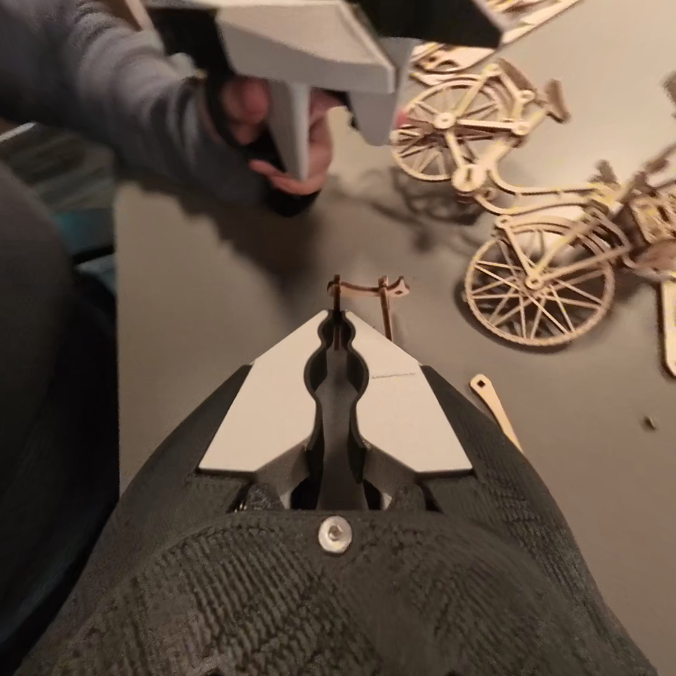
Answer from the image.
Is pixel 136,147 in front of pixel 593,529, as seen from the camera?
a. No
b. Yes
a
Is pixel 606,582 in front of pixel 48,633, as seen from the camera?
a. No
b. Yes
a
Is pixel 214,183 in front of pixel 271,438, as seen from the camera?
a. Yes
b. No
b
How much distance separates the camera from pixel 37,298?
a. 15 in
b. 7 in
b
